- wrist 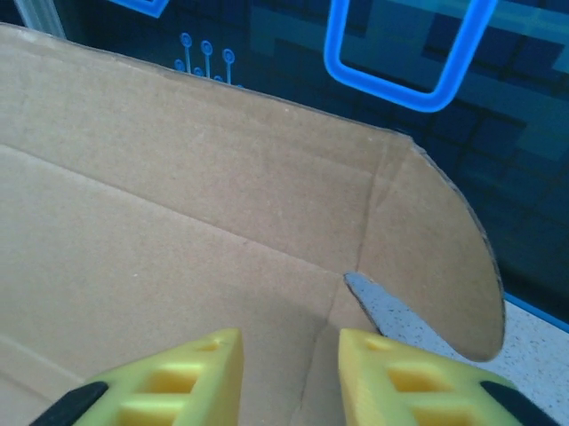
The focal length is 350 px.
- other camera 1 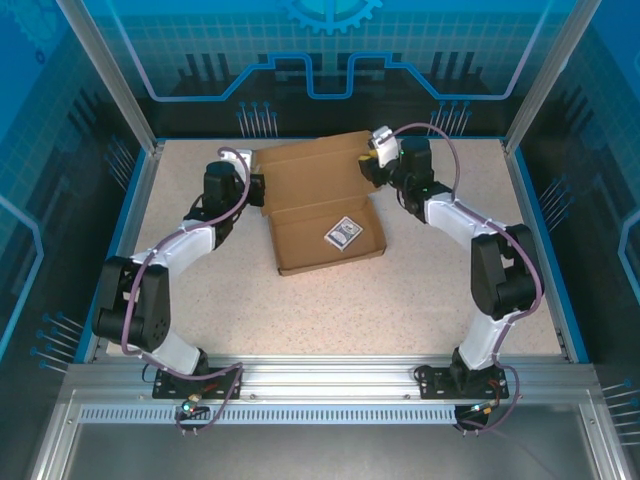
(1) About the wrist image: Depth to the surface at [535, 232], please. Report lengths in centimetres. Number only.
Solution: 32.2
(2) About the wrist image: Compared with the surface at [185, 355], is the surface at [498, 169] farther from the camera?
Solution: yes
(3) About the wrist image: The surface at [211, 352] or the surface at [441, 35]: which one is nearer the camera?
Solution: surface at [211, 352]
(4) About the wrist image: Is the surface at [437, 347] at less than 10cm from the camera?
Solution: no
